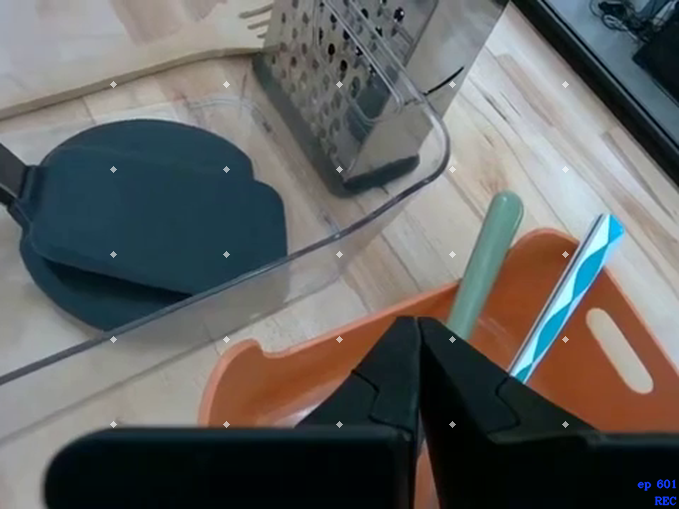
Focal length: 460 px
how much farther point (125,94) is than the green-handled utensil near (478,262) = 6.5 centimetres
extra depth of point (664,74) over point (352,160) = 213.7 centimetres
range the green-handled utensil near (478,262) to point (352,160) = 9.9 centimetres
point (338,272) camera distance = 26.8 centimetres
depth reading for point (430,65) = 23.2 centimetres
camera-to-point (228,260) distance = 24.2 centimetres
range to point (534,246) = 23.4 centimetres
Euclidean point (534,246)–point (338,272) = 10.8 centimetres
